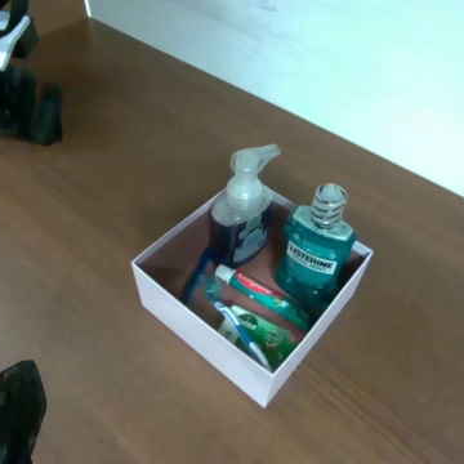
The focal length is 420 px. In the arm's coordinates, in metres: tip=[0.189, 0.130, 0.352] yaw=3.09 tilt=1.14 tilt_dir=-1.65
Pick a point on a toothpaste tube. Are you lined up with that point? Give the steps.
Toothpaste tube: at (237, 279)
Where the gripper would land if lowered vertically: below the image
Offset right in the image ≈ 0.012 m
Offset up in the image ≈ 0.263 m
Image right, in the arm's axes = (cos(yaw), sin(yaw)) = (cos(3.09), sin(3.09)) = (-0.999, 0.052)
Image up, in the arm's axes = (-sin(yaw), cos(yaw)) = (-0.052, -0.999)
Move = offset right × image right + offset up × image up = 0.012 × (-0.999, 0.052) + 0.263 × (-0.052, -0.999) = (-0.026, -0.262) m
Goal = tip + move = (0.189, 0.130) + (-0.026, -0.262) = (0.163, -0.132) m
Length of the move = √((-0.026)² + (-0.262)²) = 0.263 m
Lined up (within 0.02 m)? 0.263 ≥ 0.02, so no
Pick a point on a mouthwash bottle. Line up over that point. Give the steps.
Mouthwash bottle: at (320, 236)
Where the gripper would land if lowered vertically: below the image
Offset right in the image ≈ 0.093 m
Offset up in the image ≈ 0.244 m
Image right, in the arm's axes = (cos(yaw), sin(yaw)) = (cos(3.09), sin(3.09)) = (-0.999, 0.052)
Image up, in the arm's axes = (-sin(yaw), cos(yaw)) = (-0.052, -0.999)
Move = offset right × image right + offset up × image up = 0.093 × (-0.999, 0.052) + 0.244 × (-0.052, -0.999) = (-0.106, -0.239) m
Goal = tip + move = (0.189, 0.130) + (-0.106, -0.239) = (0.083, -0.109) m
Length of the move = √((-0.106)² + (-0.239)²) = 0.261 m
Lined up before the move (within 0.02 m)? 0.261 ≥ 0.02, so no
